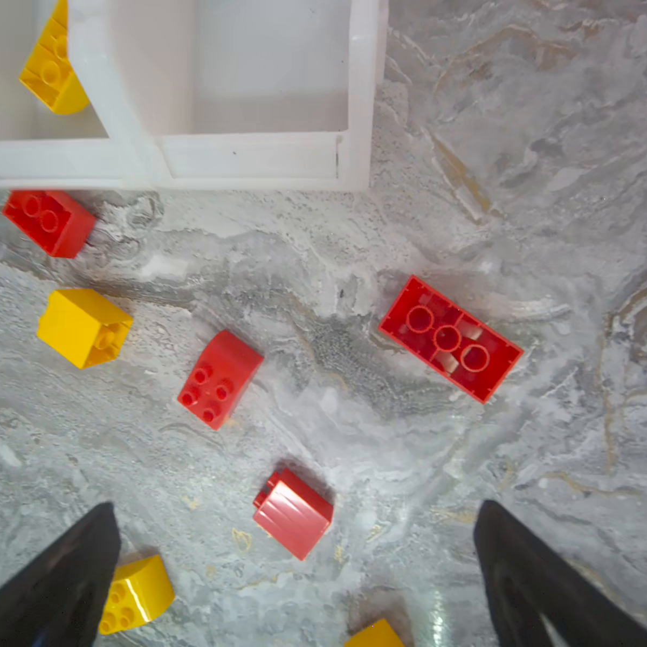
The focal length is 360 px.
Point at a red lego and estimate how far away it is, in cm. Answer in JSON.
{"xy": [428, 324], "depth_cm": 18.9}
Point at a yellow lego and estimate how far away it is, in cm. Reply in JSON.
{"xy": [83, 324], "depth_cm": 22.3}
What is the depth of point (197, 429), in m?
0.25
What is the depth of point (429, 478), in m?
0.21
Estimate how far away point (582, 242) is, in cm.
18.8
